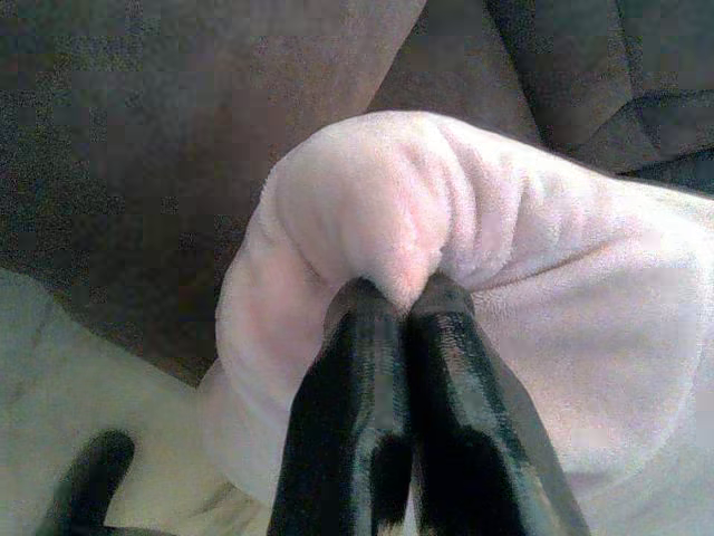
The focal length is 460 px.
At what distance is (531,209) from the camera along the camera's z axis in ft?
0.33

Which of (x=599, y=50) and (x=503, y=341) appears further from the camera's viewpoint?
(x=599, y=50)

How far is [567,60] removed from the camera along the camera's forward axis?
56.2cm

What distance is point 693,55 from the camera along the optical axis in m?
0.55

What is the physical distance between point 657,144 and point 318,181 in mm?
739

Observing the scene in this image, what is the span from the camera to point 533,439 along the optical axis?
6.0 centimetres

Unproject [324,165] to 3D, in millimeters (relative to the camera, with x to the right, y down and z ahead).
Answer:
(-9, -21, 94)

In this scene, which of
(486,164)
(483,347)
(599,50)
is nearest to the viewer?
(483,347)

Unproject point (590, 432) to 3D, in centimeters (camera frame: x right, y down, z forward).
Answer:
(4.9, 3.6, 9.8)

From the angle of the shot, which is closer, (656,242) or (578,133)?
(656,242)

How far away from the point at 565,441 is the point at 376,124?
79mm

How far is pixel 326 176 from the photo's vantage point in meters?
0.09

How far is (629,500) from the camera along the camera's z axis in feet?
0.35

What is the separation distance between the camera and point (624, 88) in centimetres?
59.0

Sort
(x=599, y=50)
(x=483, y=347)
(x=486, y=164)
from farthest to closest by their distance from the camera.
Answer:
1. (x=599, y=50)
2. (x=486, y=164)
3. (x=483, y=347)

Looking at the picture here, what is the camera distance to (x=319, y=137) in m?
0.10

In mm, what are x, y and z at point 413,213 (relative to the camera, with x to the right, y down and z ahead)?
(9, -10, 86)

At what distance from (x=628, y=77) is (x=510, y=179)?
61.3cm

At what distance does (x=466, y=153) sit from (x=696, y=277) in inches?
2.44

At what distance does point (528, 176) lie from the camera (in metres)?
0.10

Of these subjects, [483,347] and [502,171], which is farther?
[502,171]

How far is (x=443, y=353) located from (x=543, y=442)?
1.8cm

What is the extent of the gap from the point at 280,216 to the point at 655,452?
10.1cm
